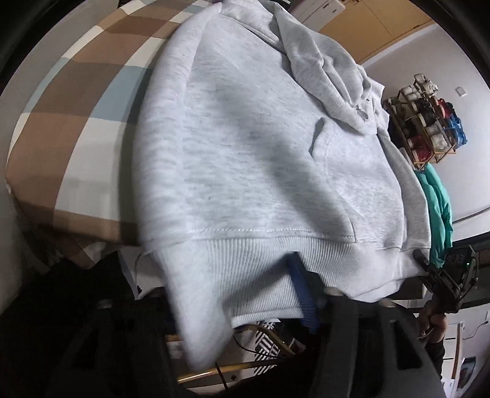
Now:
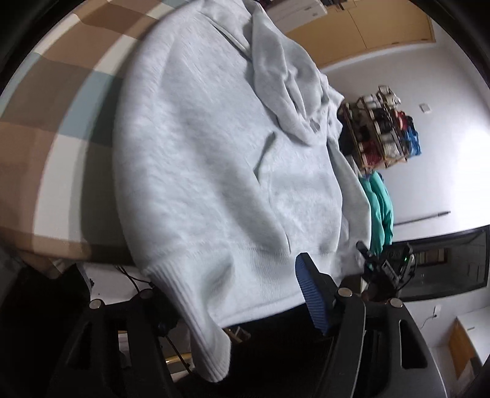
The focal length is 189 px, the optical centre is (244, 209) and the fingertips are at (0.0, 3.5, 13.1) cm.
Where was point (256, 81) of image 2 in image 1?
[294, 70]
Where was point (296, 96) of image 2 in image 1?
[337, 80]
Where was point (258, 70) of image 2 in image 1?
[293, 59]
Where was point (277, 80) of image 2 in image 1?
[315, 66]
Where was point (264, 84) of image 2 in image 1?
[302, 71]
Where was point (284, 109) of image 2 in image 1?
[328, 93]
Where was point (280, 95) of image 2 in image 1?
[321, 79]
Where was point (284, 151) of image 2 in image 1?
[337, 136]
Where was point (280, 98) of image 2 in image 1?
[321, 82]
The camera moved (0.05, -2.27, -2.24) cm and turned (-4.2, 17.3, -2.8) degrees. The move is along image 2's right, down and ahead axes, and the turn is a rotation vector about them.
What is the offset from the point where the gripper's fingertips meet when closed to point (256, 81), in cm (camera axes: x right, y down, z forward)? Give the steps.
Match in image 1: (294, 70)
Lens distortion: too large to triangulate
Estimated depth: about 21.1 cm
Right of the camera: about 1.6 cm
Down from the camera: about -17.2 cm
From the fingertips = (right, down, depth) - fingertips = (1.6, -17.2, 21.1) - (0.0, 3.5, 13.1) = (1.6, -20.7, 8.0) cm
Is that point where the fingertips would close? no
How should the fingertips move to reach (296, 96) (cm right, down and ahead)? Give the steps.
Match in image 1: (337, 80)
Lens distortion: too large to triangulate
Estimated depth: about 23.9 cm
Right of the camera: about 7.8 cm
Down from the camera: about -17.0 cm
From the fingertips = (right, down, depth) - fingertips = (7.8, -17.0, 23.9) - (0.0, 3.5, 13.1) = (7.8, -20.5, 10.8) cm
Is that point where the fingertips would close? no
